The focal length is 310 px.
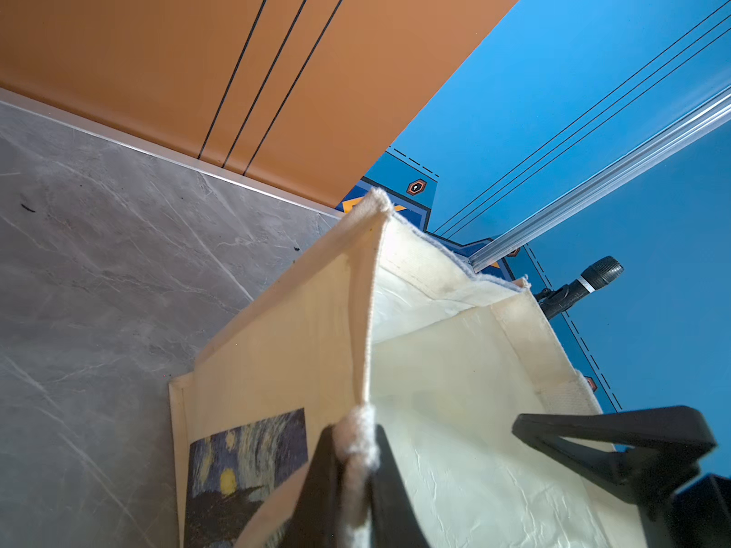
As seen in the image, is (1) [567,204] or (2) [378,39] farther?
(1) [567,204]

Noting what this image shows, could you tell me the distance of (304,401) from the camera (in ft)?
0.434

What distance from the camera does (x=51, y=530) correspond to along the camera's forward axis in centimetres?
20.8

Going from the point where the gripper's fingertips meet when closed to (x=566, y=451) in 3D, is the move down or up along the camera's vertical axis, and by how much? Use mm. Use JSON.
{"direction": "down", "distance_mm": 45}

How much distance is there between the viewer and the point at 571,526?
233 mm

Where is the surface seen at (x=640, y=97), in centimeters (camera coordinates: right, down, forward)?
(56.9, -34.3, 65.0)

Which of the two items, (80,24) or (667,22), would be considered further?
(667,22)

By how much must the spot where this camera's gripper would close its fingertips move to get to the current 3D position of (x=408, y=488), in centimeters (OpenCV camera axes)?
(3.5, 10.4, 14.1)

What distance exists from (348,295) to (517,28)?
55.0 centimetres

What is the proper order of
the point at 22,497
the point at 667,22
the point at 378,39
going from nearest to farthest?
1. the point at 22,497
2. the point at 378,39
3. the point at 667,22

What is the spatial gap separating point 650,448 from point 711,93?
3.064 ft

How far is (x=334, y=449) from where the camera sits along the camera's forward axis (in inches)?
3.25

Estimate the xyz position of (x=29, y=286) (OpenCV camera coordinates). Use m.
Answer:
(-0.294, 0.010, 0.258)

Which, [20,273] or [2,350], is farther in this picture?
[20,273]

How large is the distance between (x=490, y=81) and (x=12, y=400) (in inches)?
27.41

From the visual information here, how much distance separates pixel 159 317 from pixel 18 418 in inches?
4.70

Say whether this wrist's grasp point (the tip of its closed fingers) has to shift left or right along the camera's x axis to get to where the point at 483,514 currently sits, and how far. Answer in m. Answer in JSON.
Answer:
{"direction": "right", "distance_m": 0.096}

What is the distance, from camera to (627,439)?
160 millimetres

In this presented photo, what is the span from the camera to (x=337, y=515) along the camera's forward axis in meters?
0.074

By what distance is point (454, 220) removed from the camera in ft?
2.811

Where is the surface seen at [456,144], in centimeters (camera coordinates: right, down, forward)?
(18.3, -24.8, 62.7)

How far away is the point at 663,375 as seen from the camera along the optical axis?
0.757 meters

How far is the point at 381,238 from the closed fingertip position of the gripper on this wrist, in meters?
0.066

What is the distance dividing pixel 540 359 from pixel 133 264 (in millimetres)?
397

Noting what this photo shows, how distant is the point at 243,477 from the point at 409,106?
0.522 meters

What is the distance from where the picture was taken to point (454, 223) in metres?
0.869

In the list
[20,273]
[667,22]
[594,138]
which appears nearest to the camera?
[20,273]
